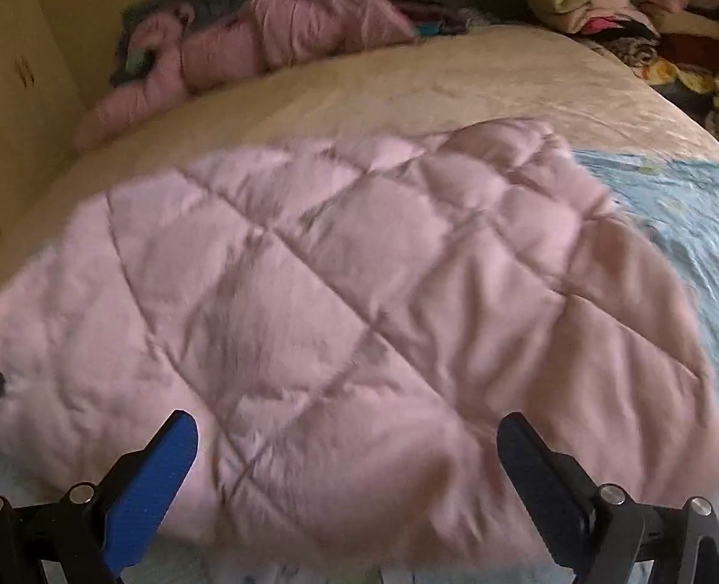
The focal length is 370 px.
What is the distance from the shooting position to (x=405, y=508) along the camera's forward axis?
10.3 cm

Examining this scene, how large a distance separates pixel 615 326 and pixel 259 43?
123.8 cm

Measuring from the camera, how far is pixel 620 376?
0.111 meters

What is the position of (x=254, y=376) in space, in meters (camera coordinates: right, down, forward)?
(-0.041, 0.033, 0.137)

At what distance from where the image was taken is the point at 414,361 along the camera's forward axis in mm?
132

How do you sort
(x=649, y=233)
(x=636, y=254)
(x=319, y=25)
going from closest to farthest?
(x=636, y=254) < (x=649, y=233) < (x=319, y=25)

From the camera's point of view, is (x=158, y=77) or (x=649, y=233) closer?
(x=649, y=233)

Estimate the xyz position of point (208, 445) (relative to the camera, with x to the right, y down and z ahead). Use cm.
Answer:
(-5.9, 6.0, 12.8)

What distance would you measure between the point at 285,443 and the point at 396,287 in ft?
0.242

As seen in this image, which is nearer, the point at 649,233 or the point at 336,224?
the point at 336,224

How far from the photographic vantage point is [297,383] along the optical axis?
133 mm

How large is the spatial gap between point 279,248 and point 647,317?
16.8 cm

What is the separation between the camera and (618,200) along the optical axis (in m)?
0.285

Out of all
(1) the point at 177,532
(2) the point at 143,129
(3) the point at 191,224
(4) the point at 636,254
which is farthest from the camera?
(2) the point at 143,129

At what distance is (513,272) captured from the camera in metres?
0.148

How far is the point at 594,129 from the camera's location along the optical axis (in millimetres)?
398

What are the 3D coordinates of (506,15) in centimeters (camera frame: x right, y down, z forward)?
(66.5, -124.9, 121.2)

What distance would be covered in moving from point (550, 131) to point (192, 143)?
2.206 feet

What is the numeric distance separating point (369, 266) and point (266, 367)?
59mm

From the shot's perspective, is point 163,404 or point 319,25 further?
point 319,25

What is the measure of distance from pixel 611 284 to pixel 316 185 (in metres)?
0.156

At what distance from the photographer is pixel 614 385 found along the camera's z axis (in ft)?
0.360

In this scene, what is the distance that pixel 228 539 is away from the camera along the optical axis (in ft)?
0.360
